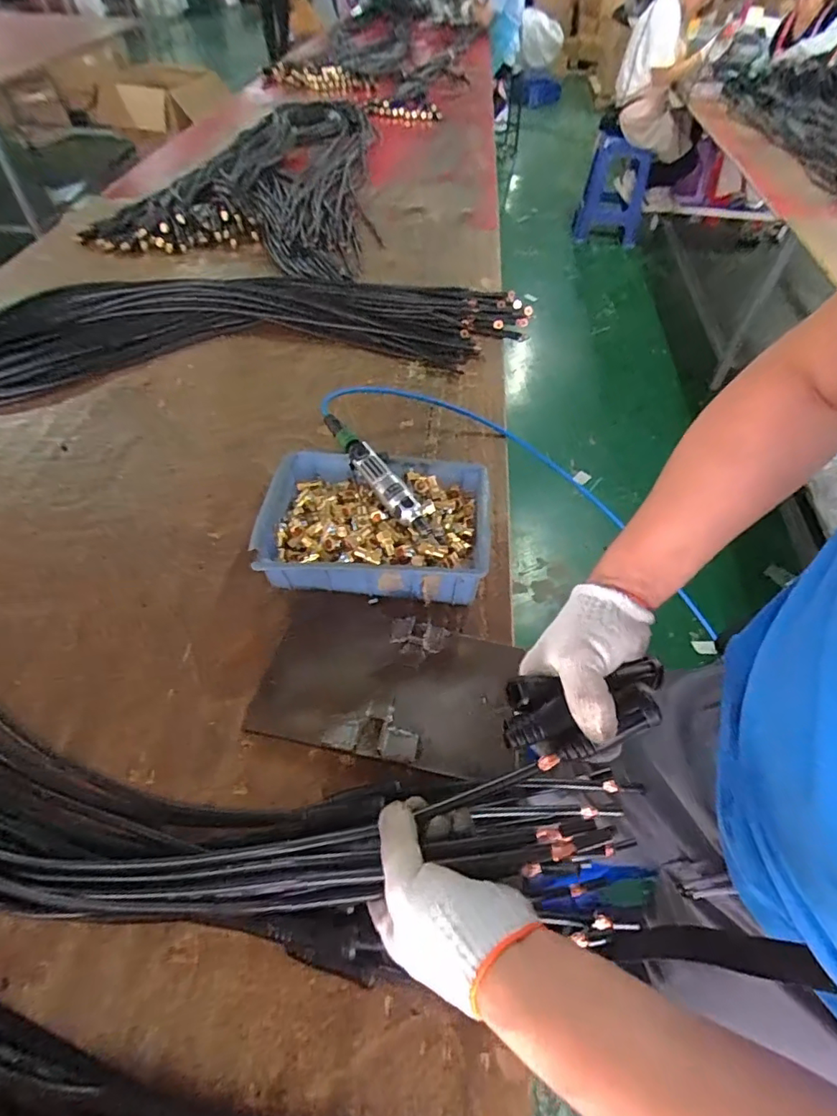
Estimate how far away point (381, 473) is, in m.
0.701
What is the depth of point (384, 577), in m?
0.682
